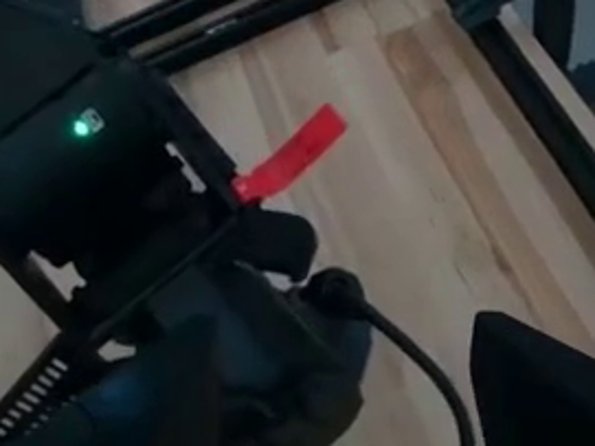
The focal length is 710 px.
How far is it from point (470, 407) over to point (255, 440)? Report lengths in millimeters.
232
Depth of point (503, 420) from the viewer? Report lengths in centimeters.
9.5
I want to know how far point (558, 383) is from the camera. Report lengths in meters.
0.081
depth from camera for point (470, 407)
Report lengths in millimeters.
437
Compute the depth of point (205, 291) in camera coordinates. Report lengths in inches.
9.6
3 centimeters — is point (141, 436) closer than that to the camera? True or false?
False.
